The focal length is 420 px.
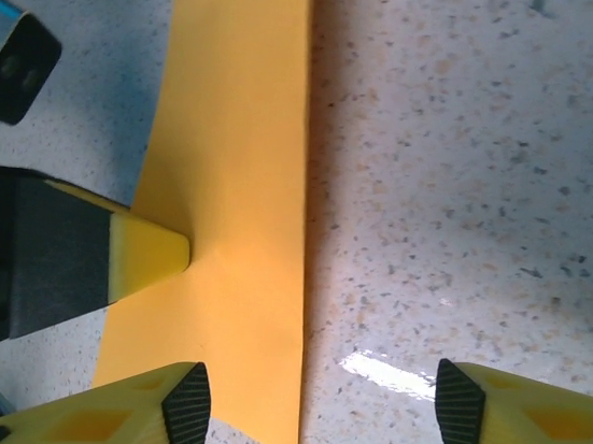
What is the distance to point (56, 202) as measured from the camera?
15.7 centimetres

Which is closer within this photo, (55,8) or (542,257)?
(542,257)

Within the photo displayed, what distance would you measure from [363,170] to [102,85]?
191mm

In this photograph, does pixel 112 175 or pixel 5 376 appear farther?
pixel 5 376

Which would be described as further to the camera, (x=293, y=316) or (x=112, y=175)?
(x=112, y=175)

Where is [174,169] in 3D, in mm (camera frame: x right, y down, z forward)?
(-57, -25, 202)

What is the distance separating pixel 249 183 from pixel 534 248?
0.109m

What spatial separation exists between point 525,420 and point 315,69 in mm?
126

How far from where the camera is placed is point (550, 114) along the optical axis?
4.06 inches

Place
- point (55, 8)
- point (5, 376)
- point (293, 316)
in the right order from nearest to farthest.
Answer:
point (293, 316) < point (55, 8) < point (5, 376)

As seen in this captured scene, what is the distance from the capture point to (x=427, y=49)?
123mm

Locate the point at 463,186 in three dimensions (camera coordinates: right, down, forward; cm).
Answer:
(4.8, -1.0, 11.9)

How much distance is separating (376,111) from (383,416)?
10.4cm

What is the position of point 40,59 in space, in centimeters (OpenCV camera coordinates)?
(-10.8, -6.9, 18.3)

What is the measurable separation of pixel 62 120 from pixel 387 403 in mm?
282

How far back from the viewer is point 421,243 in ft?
0.424

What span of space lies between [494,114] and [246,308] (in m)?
0.121

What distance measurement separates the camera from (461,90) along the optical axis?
117mm

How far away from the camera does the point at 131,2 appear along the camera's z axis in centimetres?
22.8

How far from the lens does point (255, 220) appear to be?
0.573ft

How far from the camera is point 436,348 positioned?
12.8 cm

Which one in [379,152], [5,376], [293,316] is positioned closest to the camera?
[379,152]

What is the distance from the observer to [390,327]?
139 mm
